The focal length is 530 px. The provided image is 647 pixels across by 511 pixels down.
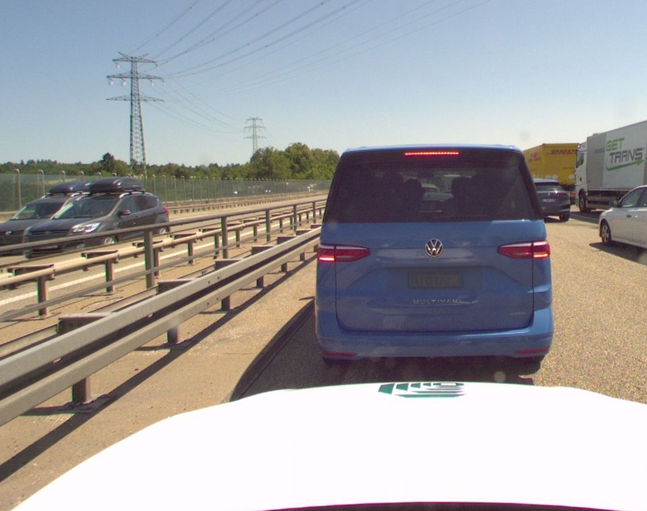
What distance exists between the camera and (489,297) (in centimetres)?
373

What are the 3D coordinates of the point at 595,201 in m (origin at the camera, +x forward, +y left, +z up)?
(22.50, -12.66, 2.40)

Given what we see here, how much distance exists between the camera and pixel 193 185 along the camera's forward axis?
2279 inches

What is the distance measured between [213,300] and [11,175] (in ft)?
112

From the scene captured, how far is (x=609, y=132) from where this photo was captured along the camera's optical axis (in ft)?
64.3

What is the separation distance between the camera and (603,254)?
10132mm

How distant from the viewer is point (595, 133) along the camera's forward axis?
74.3 feet

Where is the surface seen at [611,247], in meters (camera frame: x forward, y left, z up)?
(11.16, -6.61, 0.12)

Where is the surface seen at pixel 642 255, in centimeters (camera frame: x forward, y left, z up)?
(980, -649, -6)

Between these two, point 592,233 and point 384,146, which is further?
point 592,233

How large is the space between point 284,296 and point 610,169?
1800cm

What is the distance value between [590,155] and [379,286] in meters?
22.5

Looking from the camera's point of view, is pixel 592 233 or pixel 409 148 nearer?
pixel 409 148

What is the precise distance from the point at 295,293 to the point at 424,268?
12.1 feet

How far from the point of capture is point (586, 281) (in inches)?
295

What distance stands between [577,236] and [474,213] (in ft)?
37.4

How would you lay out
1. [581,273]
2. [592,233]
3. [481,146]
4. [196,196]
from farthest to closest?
[196,196], [592,233], [581,273], [481,146]

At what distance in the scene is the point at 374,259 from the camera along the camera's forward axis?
12.8 ft

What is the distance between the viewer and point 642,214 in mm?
9601

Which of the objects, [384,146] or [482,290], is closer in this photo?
[482,290]

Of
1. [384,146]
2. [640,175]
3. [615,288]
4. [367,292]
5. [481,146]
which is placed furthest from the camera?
[640,175]

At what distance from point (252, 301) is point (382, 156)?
365cm

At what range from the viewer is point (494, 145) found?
4.03m
